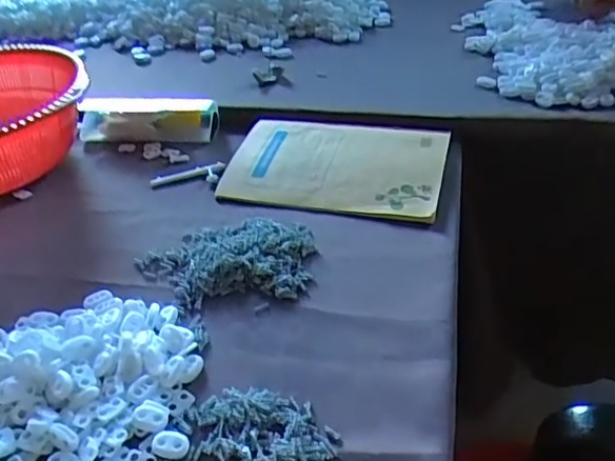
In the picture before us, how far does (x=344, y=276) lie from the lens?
48.1 centimetres

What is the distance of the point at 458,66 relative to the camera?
758mm

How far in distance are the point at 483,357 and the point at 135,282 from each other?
0.520 m

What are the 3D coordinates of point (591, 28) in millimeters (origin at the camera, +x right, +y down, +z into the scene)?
(373, -265, 788)

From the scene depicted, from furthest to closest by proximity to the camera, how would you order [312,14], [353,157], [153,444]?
[312,14] → [353,157] → [153,444]

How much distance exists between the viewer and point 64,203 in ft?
1.963

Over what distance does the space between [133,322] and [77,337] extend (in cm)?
4.0

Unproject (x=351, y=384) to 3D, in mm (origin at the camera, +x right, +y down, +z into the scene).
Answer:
(29, 102, 395)

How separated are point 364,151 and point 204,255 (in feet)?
0.679

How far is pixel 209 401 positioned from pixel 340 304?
4.84 inches

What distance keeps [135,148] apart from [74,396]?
350 millimetres

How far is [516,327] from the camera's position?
77.9 centimetres

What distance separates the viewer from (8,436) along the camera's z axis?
1.220ft

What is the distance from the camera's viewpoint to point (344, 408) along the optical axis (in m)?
0.377

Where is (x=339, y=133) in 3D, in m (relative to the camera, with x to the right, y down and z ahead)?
(0.034, -0.104, 0.637)

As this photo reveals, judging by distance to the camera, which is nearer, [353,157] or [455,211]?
[455,211]

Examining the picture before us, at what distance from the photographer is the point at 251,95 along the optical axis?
2.465 ft

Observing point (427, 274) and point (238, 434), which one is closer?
point (238, 434)

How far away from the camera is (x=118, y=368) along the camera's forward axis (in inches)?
15.98

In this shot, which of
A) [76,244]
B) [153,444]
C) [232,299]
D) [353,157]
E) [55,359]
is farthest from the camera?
[353,157]

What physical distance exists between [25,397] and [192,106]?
0.384 meters

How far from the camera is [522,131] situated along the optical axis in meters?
0.623

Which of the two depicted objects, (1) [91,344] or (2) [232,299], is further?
(2) [232,299]
